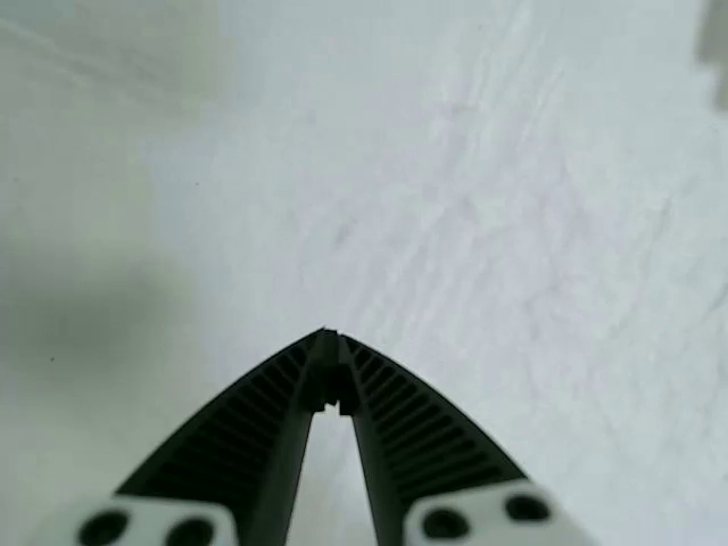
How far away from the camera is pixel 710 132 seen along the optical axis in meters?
0.165

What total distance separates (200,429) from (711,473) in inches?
9.17

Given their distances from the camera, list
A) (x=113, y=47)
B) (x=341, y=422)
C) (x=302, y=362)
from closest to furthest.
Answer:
(x=302, y=362)
(x=113, y=47)
(x=341, y=422)

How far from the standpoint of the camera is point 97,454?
22.5 centimetres

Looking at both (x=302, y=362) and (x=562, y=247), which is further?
(x=562, y=247)

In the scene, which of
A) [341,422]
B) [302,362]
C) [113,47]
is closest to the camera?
[302,362]

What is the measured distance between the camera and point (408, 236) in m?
0.181

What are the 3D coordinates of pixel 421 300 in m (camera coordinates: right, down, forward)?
(0.022, 0.011, 0.192)

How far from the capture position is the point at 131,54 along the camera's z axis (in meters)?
0.158

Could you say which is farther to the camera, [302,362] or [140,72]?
[140,72]

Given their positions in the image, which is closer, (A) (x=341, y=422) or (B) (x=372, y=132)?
(B) (x=372, y=132)

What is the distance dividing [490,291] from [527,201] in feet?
0.116

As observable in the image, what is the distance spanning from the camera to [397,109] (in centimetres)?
16.4

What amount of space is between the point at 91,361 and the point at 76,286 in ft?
0.109

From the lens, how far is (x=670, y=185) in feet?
0.566

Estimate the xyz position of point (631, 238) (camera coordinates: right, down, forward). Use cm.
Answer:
(9.4, -1.2, 18.1)

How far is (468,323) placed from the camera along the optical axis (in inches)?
7.69

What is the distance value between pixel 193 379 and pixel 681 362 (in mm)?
193

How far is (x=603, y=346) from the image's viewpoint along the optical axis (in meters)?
0.199

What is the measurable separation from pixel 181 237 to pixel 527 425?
157 millimetres

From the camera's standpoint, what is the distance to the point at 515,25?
0.153 m

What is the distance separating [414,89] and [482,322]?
3.48 inches

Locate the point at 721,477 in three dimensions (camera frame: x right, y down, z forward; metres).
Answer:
(0.158, 0.091, 0.226)
